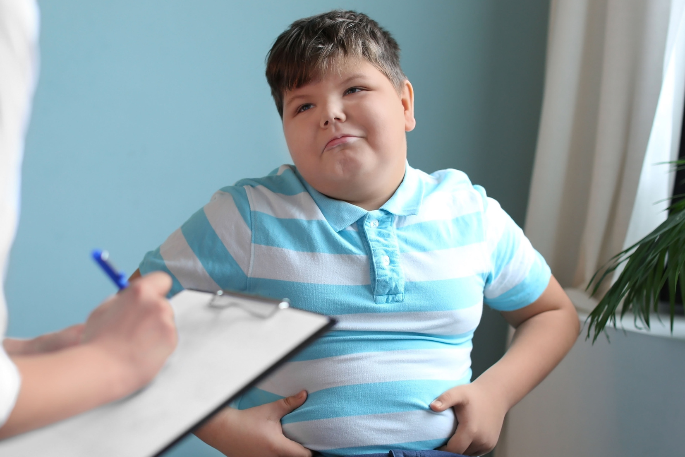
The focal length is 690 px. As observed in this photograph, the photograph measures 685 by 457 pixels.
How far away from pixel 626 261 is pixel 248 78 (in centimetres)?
89

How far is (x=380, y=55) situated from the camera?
1078 mm

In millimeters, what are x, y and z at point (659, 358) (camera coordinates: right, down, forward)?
(549, 225, 1231)

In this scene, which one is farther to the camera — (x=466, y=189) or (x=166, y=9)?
(x=166, y=9)

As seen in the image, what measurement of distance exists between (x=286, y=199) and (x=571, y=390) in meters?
0.79

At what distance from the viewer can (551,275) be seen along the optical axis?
114 centimetres

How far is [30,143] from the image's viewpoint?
137 centimetres

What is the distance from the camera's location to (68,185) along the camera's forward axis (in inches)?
55.6

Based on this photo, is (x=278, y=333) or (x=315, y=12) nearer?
(x=278, y=333)

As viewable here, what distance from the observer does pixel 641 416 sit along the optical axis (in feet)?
4.13

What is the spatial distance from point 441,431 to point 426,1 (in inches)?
45.8

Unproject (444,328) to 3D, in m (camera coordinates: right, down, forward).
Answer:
(0.14, 0.14, 0.98)

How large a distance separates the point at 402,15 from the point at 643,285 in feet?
3.02

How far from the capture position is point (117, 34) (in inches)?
56.1

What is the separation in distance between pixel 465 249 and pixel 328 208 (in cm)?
21

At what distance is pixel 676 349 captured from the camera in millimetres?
1198

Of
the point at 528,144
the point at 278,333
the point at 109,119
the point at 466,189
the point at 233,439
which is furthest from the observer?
the point at 528,144

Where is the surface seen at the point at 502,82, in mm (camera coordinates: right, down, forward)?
(411, -375, 1818)

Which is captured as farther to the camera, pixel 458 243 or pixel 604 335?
pixel 604 335

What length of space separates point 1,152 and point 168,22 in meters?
1.22

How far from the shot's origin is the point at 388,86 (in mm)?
1064

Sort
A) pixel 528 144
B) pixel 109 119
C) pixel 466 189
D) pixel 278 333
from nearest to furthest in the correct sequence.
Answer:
1. pixel 278 333
2. pixel 466 189
3. pixel 109 119
4. pixel 528 144

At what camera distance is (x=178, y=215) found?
1520 millimetres
